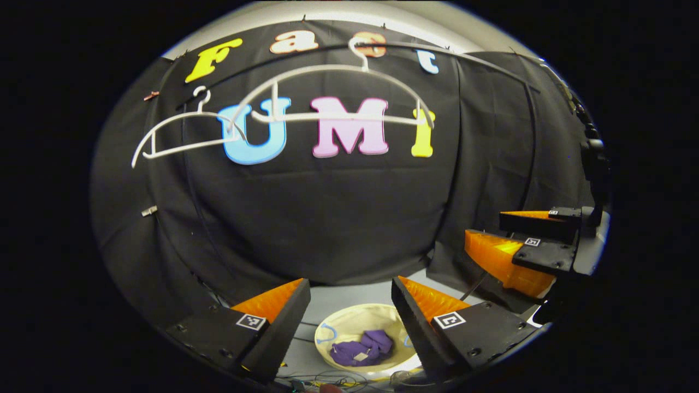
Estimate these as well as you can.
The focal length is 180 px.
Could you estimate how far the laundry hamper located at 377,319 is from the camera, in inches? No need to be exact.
19 in

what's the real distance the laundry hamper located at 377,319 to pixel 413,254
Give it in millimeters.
695 mm

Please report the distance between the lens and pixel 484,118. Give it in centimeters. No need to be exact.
70 cm

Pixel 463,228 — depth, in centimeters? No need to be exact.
96 cm

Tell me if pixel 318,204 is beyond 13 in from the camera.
yes

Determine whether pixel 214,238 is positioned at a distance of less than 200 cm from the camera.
yes

